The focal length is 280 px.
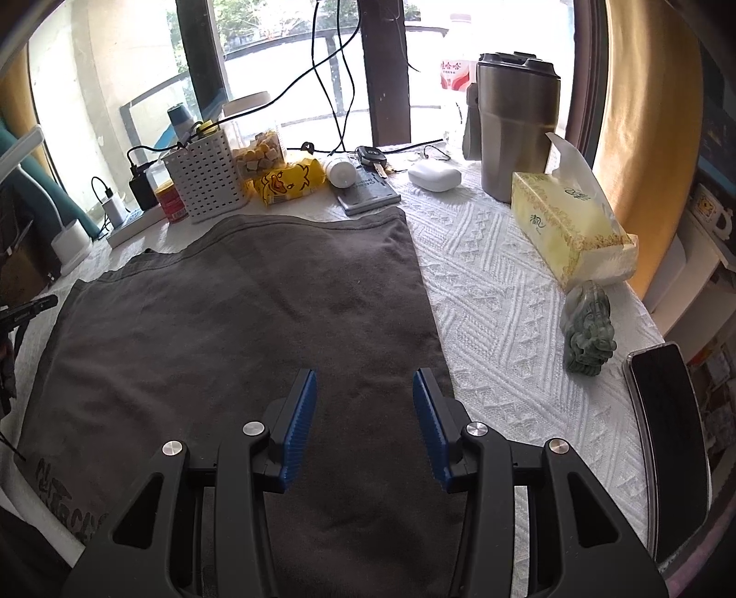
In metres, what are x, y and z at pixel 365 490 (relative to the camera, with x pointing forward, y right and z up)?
(0.113, 0.000, -0.090)

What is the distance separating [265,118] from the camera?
11.10 inches

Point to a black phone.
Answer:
(667, 437)

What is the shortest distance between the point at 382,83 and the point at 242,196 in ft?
1.00

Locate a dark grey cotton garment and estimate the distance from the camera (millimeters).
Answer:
(239,331), 195 millimeters

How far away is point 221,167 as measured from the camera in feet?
0.99

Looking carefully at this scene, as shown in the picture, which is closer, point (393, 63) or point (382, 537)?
point (382, 537)

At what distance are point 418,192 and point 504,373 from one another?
22.4 centimetres

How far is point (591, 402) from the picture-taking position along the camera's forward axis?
12.8cm

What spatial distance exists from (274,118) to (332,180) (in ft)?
0.39

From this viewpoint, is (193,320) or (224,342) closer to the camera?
(224,342)

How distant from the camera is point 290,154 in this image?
14.10 inches

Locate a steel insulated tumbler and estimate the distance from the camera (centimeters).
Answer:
(518, 124), 20.1 centimeters

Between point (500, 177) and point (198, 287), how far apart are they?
0.32m

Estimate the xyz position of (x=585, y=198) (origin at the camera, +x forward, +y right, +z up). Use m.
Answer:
(0.166, 0.178, 0.082)

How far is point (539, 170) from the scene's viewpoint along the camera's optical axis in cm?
23.2

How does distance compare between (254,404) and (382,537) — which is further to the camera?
(254,404)

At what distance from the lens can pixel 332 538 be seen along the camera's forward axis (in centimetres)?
10.3

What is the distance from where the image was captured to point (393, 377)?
6.17 inches

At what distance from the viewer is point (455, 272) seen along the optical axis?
0.21 m

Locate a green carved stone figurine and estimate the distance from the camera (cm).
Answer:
(589, 329), 12.5 cm

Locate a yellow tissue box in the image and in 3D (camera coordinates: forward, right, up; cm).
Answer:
[566, 230], at (16.3, 14.6, 5.1)
